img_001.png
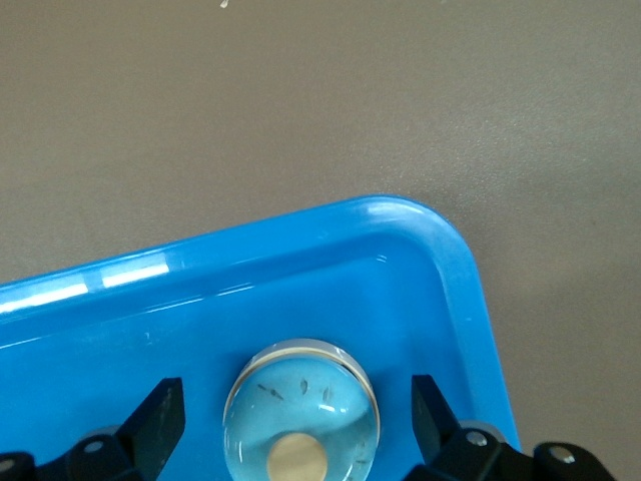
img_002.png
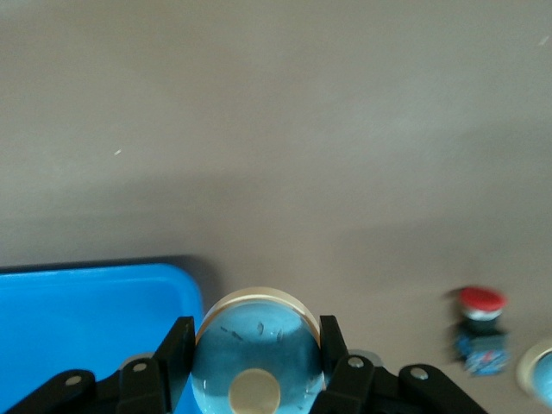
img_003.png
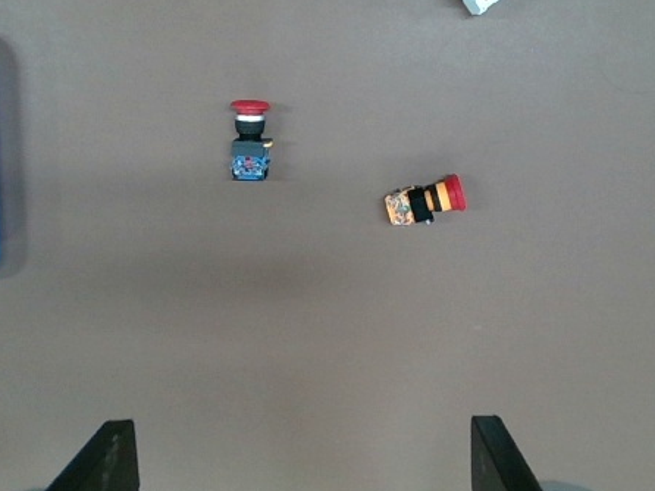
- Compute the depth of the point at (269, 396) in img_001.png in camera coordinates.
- 13.7 cm
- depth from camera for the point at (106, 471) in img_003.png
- 13.3 cm
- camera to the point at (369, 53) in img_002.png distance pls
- 30.4 cm
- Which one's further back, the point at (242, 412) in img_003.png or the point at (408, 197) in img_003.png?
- the point at (242, 412) in img_003.png
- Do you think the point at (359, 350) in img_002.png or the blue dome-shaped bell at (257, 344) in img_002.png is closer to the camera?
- the blue dome-shaped bell at (257, 344) in img_002.png
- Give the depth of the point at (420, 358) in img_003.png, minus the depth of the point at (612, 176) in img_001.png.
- 46.7 cm
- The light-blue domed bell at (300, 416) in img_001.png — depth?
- 13.3 cm
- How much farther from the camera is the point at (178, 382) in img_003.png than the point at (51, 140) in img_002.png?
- 35.8 cm
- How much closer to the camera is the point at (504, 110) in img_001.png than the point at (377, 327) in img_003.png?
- 45.9 cm
